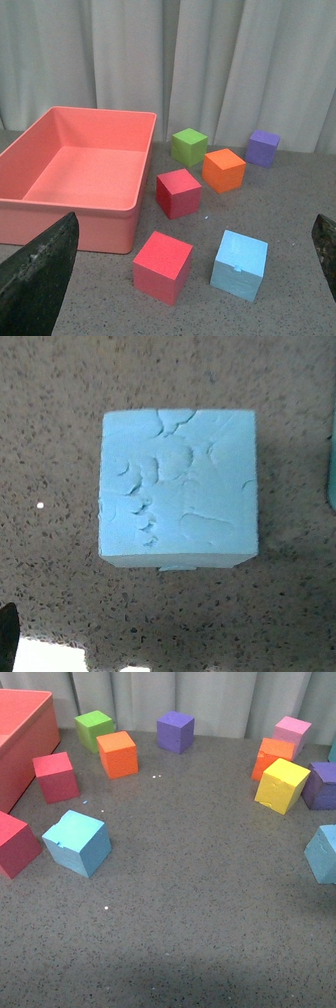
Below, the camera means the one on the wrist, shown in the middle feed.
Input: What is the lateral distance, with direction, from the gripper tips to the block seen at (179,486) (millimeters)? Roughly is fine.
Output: Right 5 millimeters.
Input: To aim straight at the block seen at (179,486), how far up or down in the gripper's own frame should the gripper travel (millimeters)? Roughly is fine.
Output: Up 7 millimeters.
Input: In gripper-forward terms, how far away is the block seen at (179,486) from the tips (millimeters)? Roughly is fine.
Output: About 60 millimeters.
